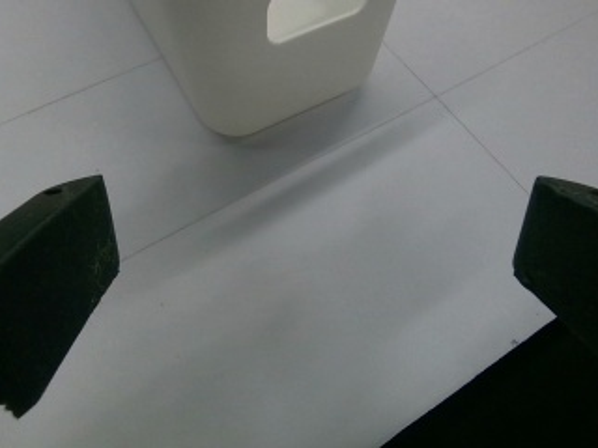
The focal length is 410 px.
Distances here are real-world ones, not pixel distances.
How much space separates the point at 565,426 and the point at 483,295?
0.159 feet

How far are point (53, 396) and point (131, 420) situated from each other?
2.9 cm

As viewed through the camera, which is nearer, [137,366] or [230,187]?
[137,366]

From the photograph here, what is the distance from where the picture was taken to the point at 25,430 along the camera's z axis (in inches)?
5.11

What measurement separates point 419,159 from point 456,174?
0.02 m

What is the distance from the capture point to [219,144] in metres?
0.18

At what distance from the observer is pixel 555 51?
0.21m

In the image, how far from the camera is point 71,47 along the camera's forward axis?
0.670ft

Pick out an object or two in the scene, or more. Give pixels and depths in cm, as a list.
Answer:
- white bin (268, 66): 14.5 cm

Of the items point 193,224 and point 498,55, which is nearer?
point 193,224

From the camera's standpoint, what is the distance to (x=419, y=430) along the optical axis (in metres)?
0.14

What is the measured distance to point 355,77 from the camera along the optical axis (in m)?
0.18

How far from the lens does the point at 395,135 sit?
187 millimetres

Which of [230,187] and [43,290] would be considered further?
[230,187]

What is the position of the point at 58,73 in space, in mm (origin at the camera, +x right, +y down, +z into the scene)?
(-119, -75, 196)

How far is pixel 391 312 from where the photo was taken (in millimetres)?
152

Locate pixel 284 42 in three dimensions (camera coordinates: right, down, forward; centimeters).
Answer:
(-0.5, -6.3, 13.9)

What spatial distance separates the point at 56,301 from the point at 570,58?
0.25 metres
